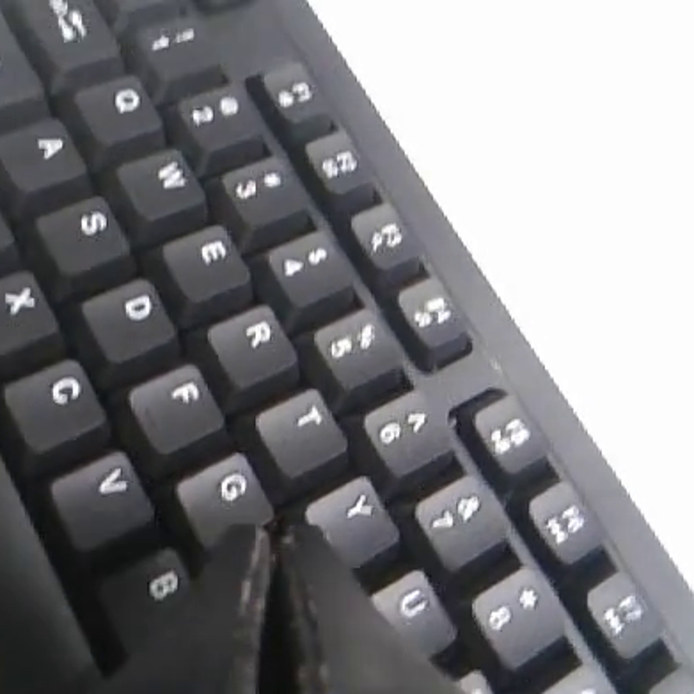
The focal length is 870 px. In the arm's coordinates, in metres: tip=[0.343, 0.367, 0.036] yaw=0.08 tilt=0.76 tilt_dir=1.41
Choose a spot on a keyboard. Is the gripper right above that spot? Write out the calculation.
Keyboard: pixel (84, 302)
Going straight down, the gripper lands at: (225, 651)
Gap right in the picture ~ -0.028 m
Gap up in the picture ~ 0.060 m
Picture right, in the arm's axes = (cos(yaw), sin(yaw)) = (cos(0.08), sin(0.08)) = (0.997, 0.080)
Picture up, in the arm's axes = (-sin(yaw), cos(yaw)) = (-0.080, 0.997)
Move = gap right * picture right + gap up * picture up = -0.028 * (0.997, 0.080) + 0.060 * (-0.080, 0.997) = (-0.033, 0.058) m
New position = tip + move = (0.343, 0.367) + (-0.033, 0.058) = (0.310, 0.425) m
Length of the move = sqrt((-0.033)**2 + 0.058**2) = 0.067 m
Lined up (within 0.02 m)? 0.067 >= 0.02, so no
